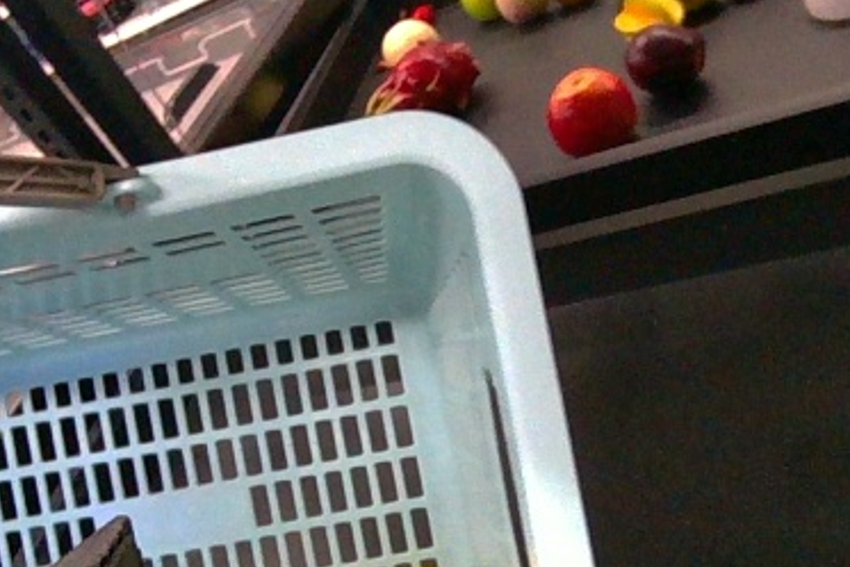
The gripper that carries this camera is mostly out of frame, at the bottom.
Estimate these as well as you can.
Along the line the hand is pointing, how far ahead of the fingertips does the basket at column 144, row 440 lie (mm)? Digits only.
326
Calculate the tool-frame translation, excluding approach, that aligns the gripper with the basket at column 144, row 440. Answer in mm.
left 160, then down 229
